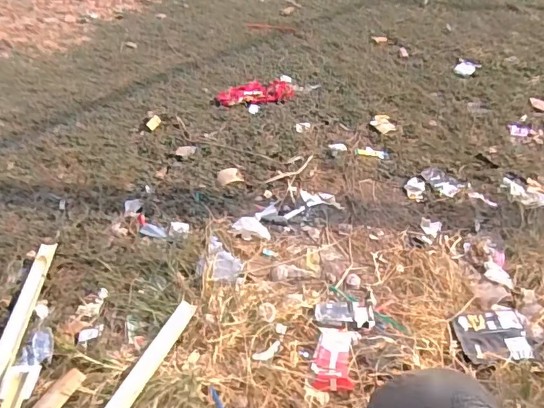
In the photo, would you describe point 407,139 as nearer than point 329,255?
No

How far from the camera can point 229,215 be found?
3.963 feet

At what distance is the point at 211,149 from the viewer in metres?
1.398

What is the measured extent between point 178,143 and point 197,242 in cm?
41.9

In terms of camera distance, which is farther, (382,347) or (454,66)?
(454,66)

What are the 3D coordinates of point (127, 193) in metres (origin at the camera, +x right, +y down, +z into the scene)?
(-0.389, -0.028, 1.258)

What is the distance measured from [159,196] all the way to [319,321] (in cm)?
55.1

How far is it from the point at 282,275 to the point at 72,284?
1.521ft

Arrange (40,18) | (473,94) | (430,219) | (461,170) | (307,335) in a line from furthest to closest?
(40,18) > (473,94) > (461,170) > (430,219) > (307,335)

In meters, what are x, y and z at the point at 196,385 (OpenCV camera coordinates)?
(-0.138, 0.332, 0.853)

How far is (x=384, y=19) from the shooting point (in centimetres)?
215.4

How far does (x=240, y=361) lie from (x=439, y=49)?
1.616m

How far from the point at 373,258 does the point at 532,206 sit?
1.664 feet

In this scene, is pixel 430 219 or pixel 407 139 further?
pixel 407 139

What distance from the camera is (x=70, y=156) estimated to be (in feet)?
4.415

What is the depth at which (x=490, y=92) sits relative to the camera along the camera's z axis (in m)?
1.735

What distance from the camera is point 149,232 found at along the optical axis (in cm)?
115.0

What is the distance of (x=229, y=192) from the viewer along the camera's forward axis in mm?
1280

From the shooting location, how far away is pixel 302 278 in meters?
1.086

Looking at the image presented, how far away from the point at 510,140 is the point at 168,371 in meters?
1.309

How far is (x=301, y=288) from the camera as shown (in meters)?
1.066

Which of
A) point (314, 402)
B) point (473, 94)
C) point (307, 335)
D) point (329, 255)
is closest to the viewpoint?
point (314, 402)

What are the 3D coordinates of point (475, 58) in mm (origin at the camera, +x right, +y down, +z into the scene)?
(849, -605, 1921)
